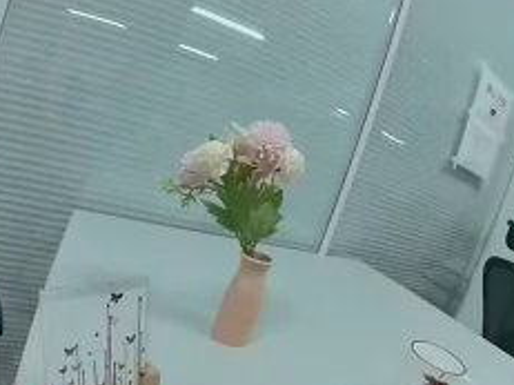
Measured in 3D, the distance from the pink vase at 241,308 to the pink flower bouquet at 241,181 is 17.4 centimetres.
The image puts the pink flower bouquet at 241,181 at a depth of 39.8 centimetres.
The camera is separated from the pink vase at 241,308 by 45.4 centimetres.
